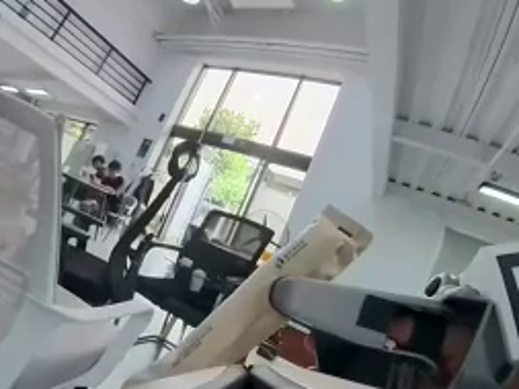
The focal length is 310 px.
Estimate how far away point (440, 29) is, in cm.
161.2
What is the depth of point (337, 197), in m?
4.44
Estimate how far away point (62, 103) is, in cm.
556.4
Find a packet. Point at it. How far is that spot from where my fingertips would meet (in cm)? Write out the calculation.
Where the fingertips would meet: pixel (268, 357), depth: about 11.0 cm
Packet: pixel (282, 267), depth: about 20.5 cm
Ahead = object depth - fingertip depth = 20.5 - 11.0 = 9.5 cm
Right of the fingertips: about 1.5 cm
Down from the fingertips: about -1.9 cm
Straight-line distance = sqrt(ahead^2 + right^2 + down^2) = sqrt(9.5^2 + 1.5^2 + (-1.9)^2) = 9.8 cm
